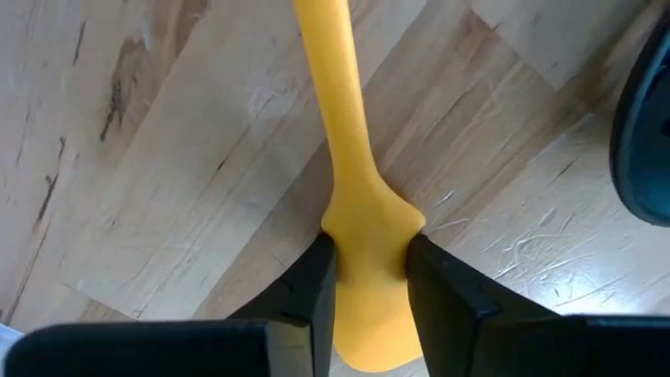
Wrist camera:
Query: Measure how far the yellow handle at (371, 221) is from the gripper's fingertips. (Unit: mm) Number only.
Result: 30
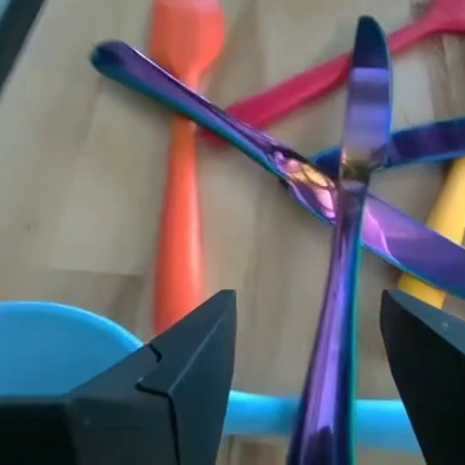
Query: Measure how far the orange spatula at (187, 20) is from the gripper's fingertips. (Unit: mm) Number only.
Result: 184
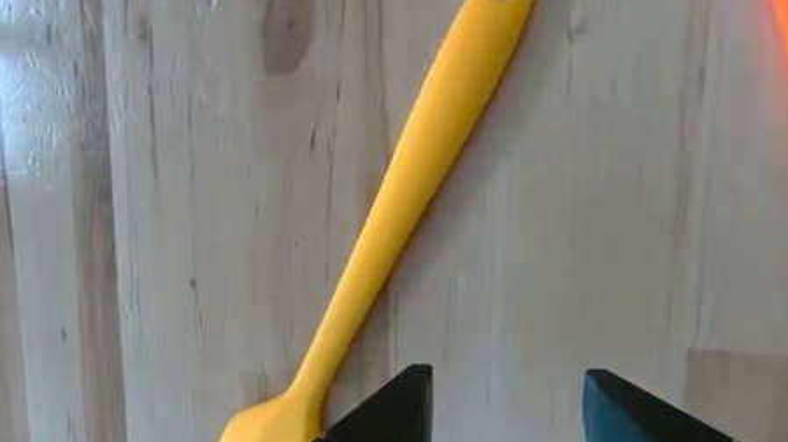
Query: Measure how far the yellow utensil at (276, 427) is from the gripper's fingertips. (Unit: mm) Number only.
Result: 95
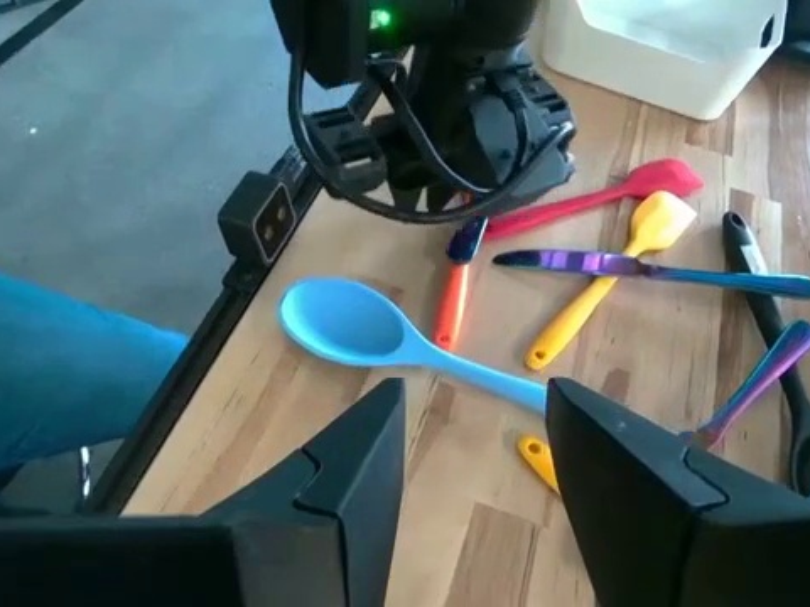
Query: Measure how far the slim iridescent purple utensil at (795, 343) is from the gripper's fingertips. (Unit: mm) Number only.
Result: 344
